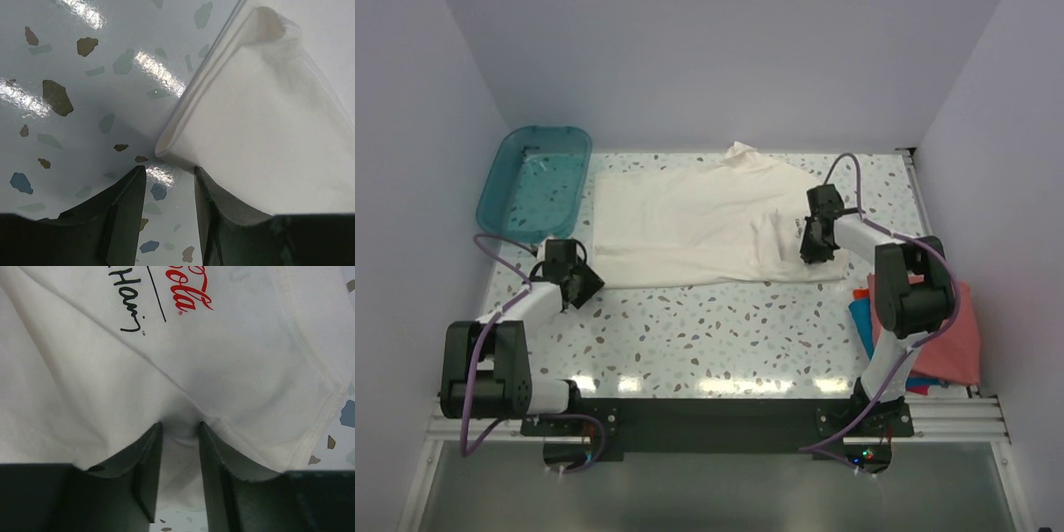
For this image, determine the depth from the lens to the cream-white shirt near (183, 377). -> 134 mm from the camera.
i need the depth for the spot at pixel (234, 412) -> Approximately 143 mm.
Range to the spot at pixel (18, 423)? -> It's roughly 150 mm from the lens.
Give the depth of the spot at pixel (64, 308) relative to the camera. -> It's 121 mm away.
